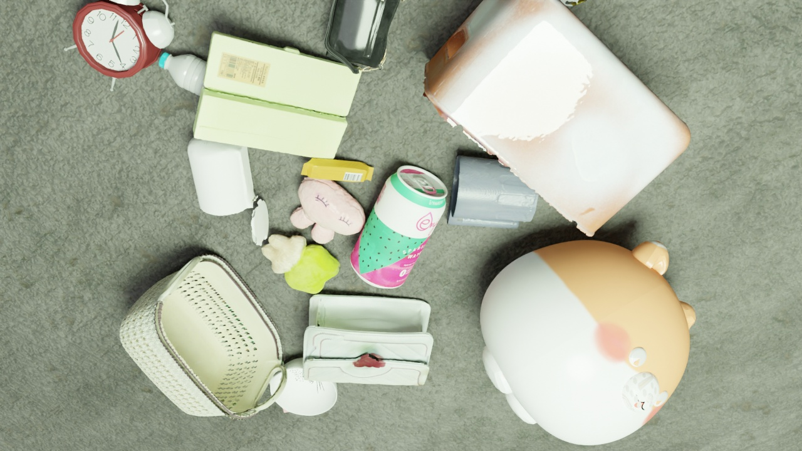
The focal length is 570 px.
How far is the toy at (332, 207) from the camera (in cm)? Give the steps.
Edge pixels: (289, 217), (365, 217)
Real size ≈ 10.9 cm
Size in pixels = 365 - 289 = 76 px
Distance from the camera = focal length · real size / size in pixels = 570 · 10.9 / 76 = 81.8 cm
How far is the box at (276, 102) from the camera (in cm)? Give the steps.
Edge pixels: (203, 80), (350, 109)
Real size ≈ 18.7 cm
Size in pixels = √((350 - 203)² + (109 - 80)²) = 150 px
Distance from the camera = focal length · real size / size in pixels = 570 · 18.7 / 150 = 71.1 cm
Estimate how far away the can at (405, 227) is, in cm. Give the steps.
Edge pixels: (430, 172), (368, 284)
Real size ≈ 17.9 cm
Size in pixels = √((430 - 368)² + (284 - 172)²) = 128 px
Distance from the camera = focal length · real size / size in pixels = 570 · 17.9 / 128 = 79.7 cm
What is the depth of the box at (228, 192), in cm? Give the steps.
Edge pixels: (222, 143), (258, 246)
Real size ≈ 15.0 cm
Size in pixels = √((258 - 222)² + (246 - 143)²) = 109 px
Distance from the camera = focal length · real size / size in pixels = 570 · 15.0 / 109 = 78.4 cm
